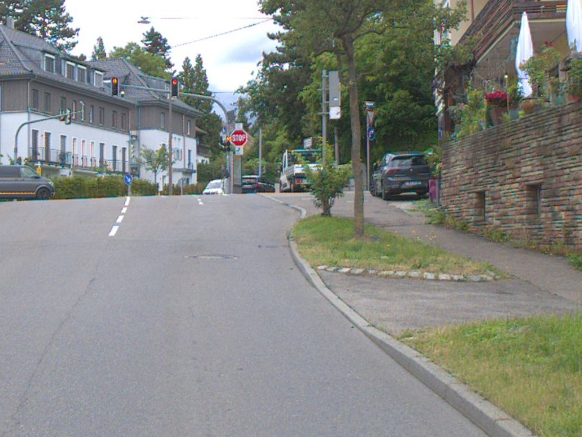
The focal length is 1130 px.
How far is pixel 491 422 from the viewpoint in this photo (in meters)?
6.78

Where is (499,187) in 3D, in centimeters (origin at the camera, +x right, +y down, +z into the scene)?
(381, -56, 2122)

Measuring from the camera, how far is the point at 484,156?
22.3 metres

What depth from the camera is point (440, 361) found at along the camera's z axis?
822cm

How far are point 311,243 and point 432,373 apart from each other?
10.7 meters

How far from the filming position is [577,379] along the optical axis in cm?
705

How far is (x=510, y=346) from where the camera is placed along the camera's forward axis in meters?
8.27

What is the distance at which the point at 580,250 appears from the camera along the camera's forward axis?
17.1 meters

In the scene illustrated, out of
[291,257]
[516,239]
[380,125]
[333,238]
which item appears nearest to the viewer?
[291,257]

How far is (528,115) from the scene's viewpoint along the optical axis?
794 inches

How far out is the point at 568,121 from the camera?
58.9ft

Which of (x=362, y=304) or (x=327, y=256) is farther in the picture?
(x=327, y=256)

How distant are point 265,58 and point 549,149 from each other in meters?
52.4

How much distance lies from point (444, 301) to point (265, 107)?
199 feet

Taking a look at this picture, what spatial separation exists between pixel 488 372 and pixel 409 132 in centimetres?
4724

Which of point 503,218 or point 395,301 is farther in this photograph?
point 503,218

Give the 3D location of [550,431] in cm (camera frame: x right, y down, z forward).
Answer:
(135, 106, 613)

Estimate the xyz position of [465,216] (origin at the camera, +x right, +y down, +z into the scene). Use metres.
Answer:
(3.53, -0.07, 23.38)

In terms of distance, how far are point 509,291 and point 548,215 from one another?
18.1ft

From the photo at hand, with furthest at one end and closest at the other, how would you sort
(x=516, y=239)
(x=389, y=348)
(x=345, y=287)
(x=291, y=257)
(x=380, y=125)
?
(x=380, y=125), (x=516, y=239), (x=291, y=257), (x=345, y=287), (x=389, y=348)

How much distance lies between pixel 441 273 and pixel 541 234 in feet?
17.4

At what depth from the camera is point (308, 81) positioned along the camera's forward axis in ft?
224

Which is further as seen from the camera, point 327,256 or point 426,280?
point 327,256
